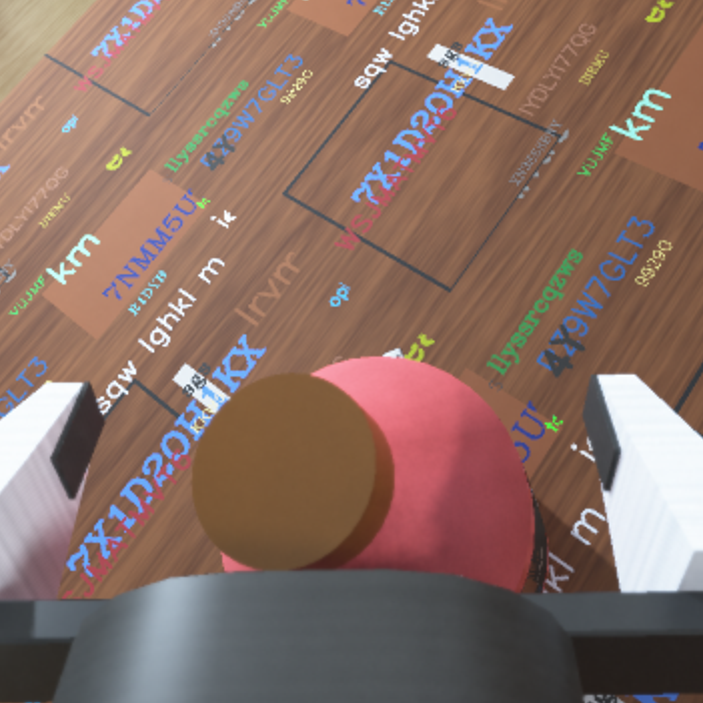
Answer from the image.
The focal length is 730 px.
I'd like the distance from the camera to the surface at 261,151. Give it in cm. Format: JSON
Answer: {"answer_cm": 35.7}
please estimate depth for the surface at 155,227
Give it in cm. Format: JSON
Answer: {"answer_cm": 36.0}
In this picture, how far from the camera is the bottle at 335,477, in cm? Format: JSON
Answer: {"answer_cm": 11.2}
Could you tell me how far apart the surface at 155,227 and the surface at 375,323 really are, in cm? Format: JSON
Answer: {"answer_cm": 12.7}
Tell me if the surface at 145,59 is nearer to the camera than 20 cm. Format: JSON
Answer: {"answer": false}
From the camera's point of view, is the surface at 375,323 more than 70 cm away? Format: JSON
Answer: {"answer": false}
